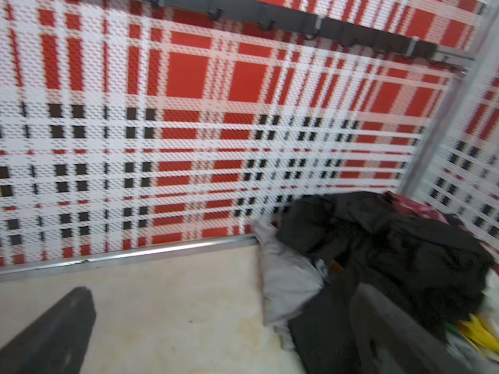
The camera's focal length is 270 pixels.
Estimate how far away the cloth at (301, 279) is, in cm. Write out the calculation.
True span: about 11.3 cm
Edge pixels: (261, 285), (324, 277)
Apparent span = sqrt((324 - 261)^2 + (285 - 277)^2) = 64 px
Depth = focal length * true span / apparent span = 270 * 11.3 / 64 = 47.7 cm
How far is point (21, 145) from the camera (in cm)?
41.5
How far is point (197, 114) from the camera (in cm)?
49.6
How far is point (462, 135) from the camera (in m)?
0.669
